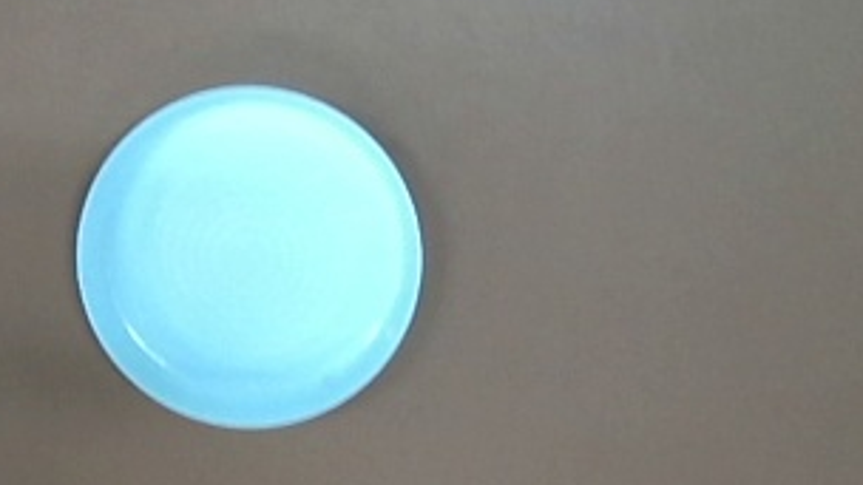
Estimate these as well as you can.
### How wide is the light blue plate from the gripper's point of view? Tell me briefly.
I'd estimate 18.5 cm.

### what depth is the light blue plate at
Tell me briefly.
Close to 60.1 cm.

